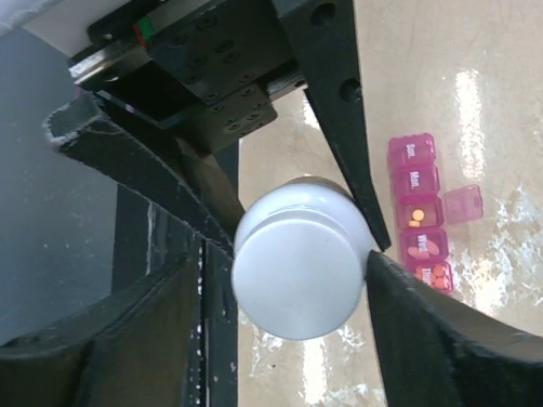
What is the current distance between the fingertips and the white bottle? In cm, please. I'd put it at 2.7 cm.
